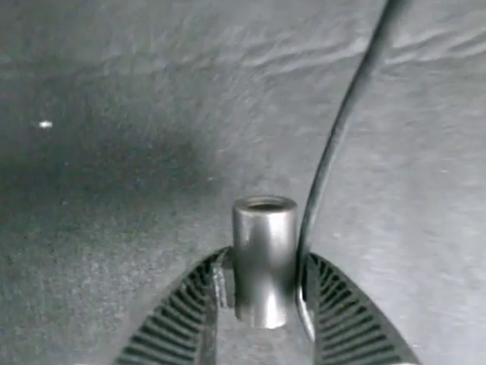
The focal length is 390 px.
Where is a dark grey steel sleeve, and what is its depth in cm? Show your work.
Pixel: (264, 220)
Edges: (233, 262), (295, 262)
Span in the image = 295 - 233 = 62 px
Actual span: about 1.9 cm
Distance = focal length * actual span / span in the image = 390 * 1.9 / 62 = 12.0 cm
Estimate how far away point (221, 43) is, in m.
0.179
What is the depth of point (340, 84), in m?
0.180
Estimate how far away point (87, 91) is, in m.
0.183
